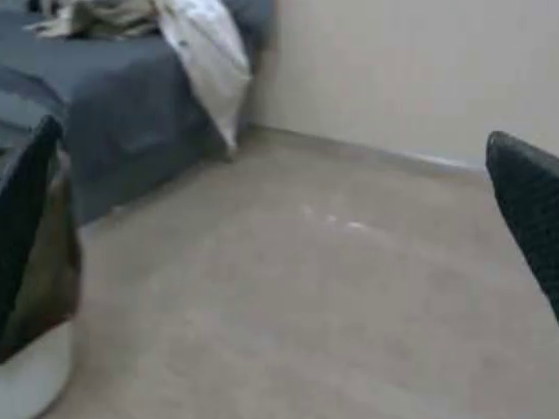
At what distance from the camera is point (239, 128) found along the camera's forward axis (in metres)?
1.662

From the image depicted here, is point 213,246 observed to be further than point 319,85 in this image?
No

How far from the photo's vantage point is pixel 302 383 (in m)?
0.752

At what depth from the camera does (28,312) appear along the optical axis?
626 millimetres

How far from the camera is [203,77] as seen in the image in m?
1.294

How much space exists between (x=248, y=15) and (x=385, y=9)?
39.3 centimetres

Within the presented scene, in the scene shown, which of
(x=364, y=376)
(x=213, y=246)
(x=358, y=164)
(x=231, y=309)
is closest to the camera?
(x=364, y=376)

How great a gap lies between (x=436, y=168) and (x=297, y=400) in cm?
85.3

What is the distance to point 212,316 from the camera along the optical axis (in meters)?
0.872

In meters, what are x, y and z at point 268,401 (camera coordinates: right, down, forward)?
(-0.017, 0.200, 0.723)

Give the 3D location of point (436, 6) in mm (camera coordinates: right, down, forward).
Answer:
(413, -403, 1348)

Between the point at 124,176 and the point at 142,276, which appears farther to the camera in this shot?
the point at 124,176

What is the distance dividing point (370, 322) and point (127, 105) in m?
0.632

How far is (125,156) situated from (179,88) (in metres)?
0.208

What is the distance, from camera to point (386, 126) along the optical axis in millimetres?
1491

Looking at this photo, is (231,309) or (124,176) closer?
(231,309)

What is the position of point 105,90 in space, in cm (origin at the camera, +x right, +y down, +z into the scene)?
(-37.4, -19.2, 105.5)

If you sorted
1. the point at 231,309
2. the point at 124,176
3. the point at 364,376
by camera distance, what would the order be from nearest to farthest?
the point at 364,376
the point at 231,309
the point at 124,176

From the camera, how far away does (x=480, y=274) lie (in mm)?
1002

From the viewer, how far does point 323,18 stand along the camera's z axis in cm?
149.6

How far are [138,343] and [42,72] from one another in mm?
515

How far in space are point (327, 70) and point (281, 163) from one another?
27.6 centimetres

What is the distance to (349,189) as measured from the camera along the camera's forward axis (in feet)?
4.261
